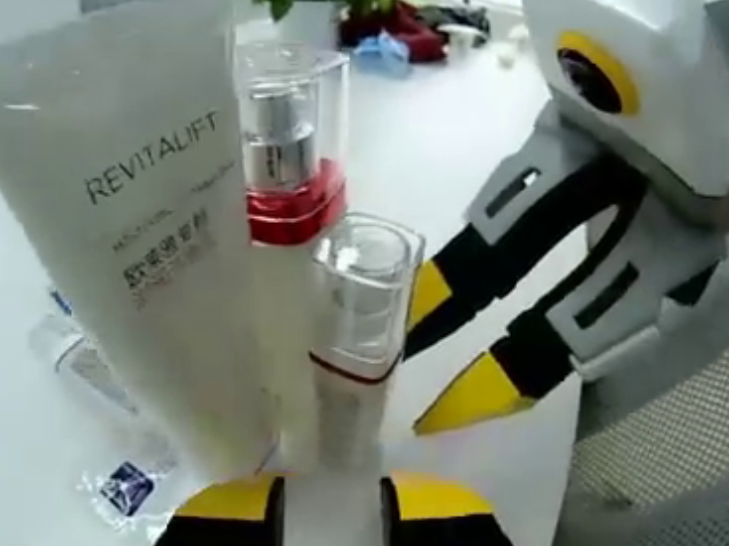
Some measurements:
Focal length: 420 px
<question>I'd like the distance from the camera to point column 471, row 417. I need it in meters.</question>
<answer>0.137 meters.</answer>
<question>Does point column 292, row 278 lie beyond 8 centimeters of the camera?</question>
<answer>Yep.</answer>
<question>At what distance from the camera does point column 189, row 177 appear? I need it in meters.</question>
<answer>0.075 meters.</answer>
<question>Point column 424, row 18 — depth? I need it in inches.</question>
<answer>44.0 inches.</answer>
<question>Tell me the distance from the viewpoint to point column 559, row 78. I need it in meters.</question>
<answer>0.111 meters.</answer>
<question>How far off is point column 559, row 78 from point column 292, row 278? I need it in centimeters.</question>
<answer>10.4 centimeters.</answer>
